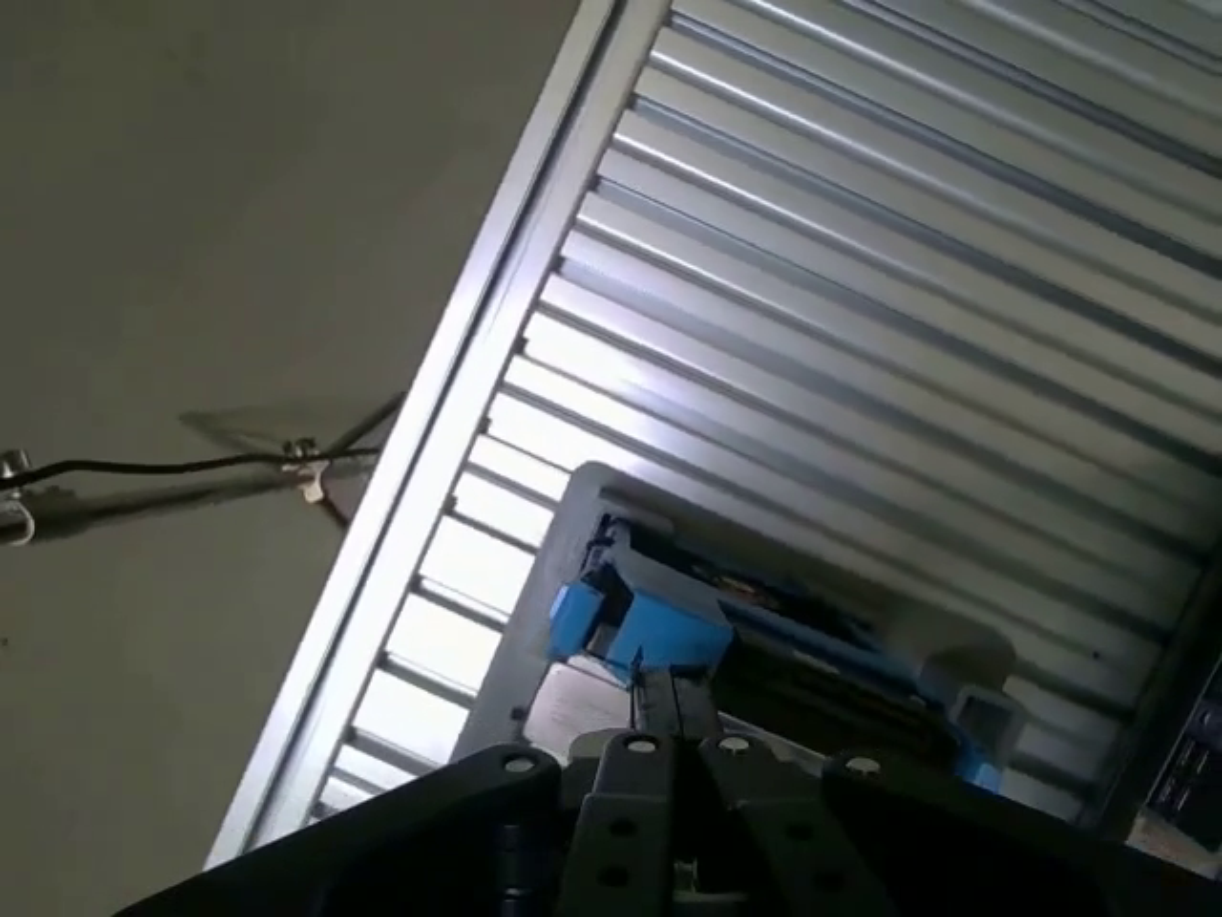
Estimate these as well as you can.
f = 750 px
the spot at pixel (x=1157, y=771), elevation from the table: 1.8 cm
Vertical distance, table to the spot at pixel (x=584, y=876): 26.6 cm
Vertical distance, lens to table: 34.2 cm
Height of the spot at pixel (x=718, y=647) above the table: 15.7 cm
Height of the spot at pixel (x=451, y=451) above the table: 0.0 cm
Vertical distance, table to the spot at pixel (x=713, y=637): 15.7 cm
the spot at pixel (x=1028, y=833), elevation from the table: 25.4 cm
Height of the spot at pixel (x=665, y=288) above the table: 0.0 cm
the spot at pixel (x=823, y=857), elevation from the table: 26.2 cm
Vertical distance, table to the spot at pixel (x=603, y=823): 25.6 cm
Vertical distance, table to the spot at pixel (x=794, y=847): 26.1 cm
